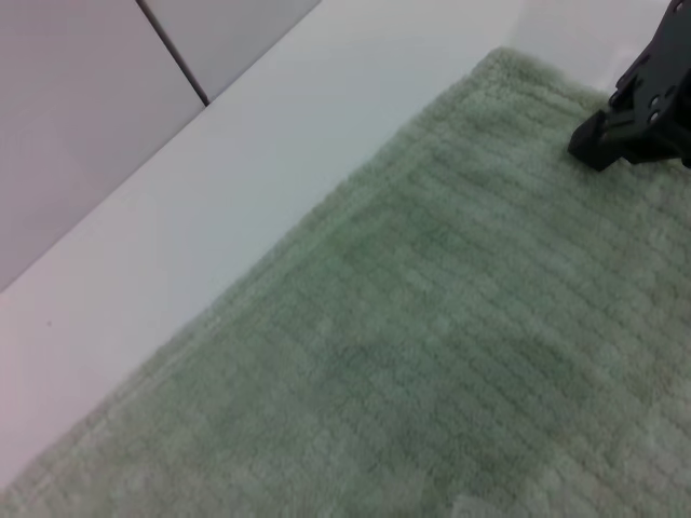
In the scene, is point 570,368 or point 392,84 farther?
point 392,84

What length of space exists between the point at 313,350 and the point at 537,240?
113 millimetres

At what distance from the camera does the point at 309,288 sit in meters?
0.32

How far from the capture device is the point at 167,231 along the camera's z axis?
35.9cm

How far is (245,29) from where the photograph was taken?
38.5cm

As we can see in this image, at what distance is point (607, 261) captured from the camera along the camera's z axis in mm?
285

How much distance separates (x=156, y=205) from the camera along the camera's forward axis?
370 mm

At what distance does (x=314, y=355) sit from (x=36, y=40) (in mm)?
191

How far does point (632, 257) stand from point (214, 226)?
20.4 cm

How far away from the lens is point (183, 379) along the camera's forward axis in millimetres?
311

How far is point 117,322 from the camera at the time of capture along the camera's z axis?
1.113 ft

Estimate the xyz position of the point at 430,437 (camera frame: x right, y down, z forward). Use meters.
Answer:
(0.038, 0.072, 0.270)

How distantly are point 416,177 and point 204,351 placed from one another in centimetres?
13.5

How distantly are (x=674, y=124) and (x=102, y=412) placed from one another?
0.893ft

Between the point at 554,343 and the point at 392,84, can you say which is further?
the point at 392,84

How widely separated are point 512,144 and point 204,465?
0.21m

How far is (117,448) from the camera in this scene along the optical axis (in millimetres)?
304

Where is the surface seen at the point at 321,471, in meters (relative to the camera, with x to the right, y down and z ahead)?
(-0.007, 0.087, 0.275)

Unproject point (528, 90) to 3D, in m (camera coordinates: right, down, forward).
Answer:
(0.096, -0.087, 0.335)

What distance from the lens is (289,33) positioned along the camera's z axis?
40.6 centimetres

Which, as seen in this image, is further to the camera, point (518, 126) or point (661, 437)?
point (518, 126)
